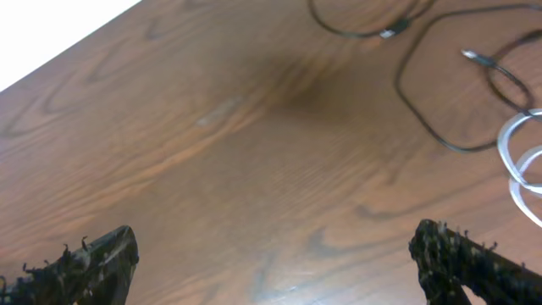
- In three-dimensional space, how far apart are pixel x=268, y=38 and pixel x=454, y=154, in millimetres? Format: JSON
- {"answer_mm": 318}
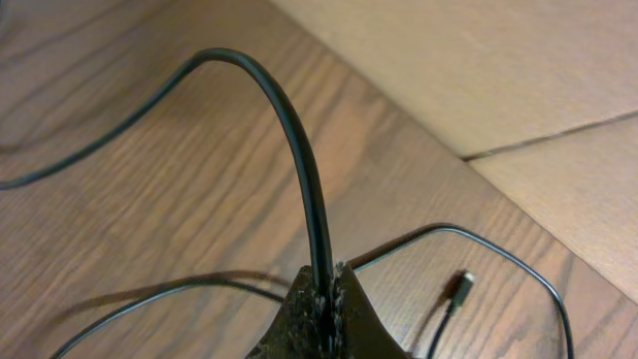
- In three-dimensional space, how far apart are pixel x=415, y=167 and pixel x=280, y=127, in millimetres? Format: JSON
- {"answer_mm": 111}
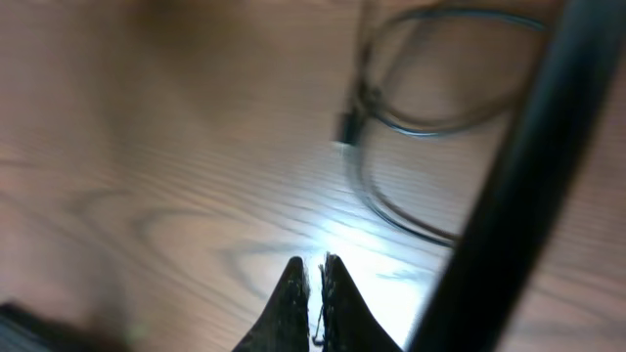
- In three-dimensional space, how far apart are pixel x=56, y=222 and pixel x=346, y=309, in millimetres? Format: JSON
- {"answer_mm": 435}
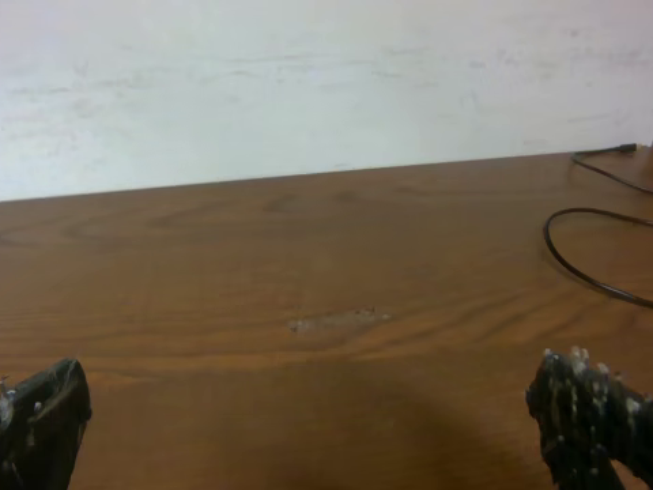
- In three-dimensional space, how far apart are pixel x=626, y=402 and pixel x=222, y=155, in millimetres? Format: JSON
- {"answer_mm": 564}
